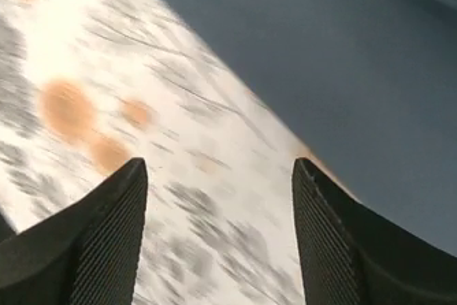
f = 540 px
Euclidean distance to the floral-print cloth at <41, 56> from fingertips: 22 cm
